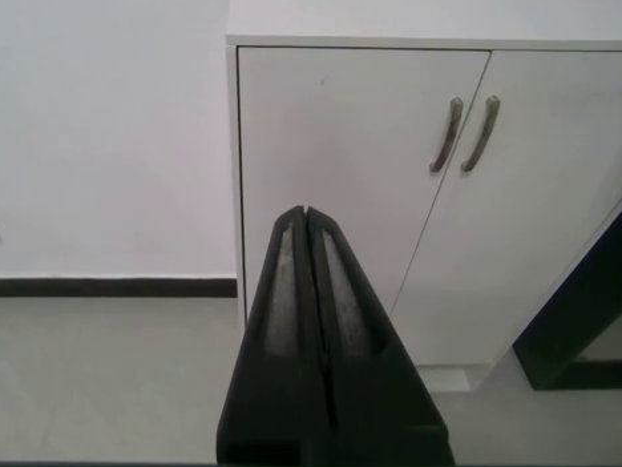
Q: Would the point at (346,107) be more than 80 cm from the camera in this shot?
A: no
